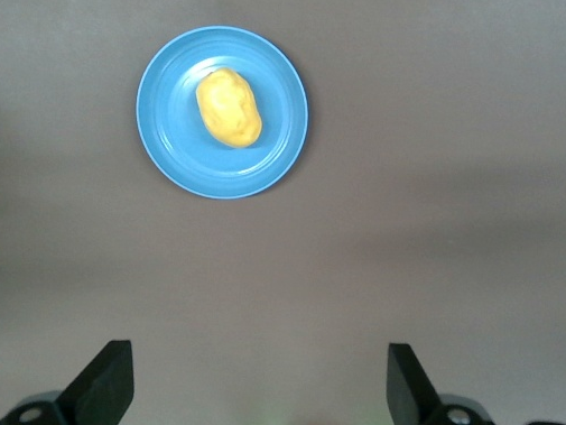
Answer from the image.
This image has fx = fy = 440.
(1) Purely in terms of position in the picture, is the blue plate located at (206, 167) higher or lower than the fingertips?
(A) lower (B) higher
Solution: (B) higher
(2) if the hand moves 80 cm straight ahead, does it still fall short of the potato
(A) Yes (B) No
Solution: (B) No
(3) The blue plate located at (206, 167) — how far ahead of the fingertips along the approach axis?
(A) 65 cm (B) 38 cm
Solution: (B) 38 cm
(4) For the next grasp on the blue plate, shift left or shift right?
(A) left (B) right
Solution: (A) left
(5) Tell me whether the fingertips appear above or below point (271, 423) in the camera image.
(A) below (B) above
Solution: (B) above
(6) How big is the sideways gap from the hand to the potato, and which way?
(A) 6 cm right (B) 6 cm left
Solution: (B) 6 cm left
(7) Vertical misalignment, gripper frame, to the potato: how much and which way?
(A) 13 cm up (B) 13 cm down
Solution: (A) 13 cm up
